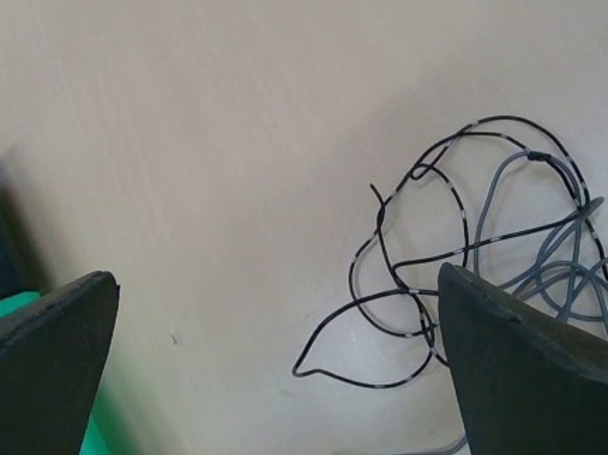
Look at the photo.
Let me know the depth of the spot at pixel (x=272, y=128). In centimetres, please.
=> 27.5 centimetres
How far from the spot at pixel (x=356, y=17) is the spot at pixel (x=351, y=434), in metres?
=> 0.189 metres
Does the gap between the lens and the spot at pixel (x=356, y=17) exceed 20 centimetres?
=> yes
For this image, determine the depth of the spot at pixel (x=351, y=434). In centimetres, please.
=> 24.1 centimetres
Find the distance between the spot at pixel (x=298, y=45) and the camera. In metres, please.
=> 0.273 metres
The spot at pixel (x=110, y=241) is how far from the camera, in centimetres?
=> 31.7 centimetres
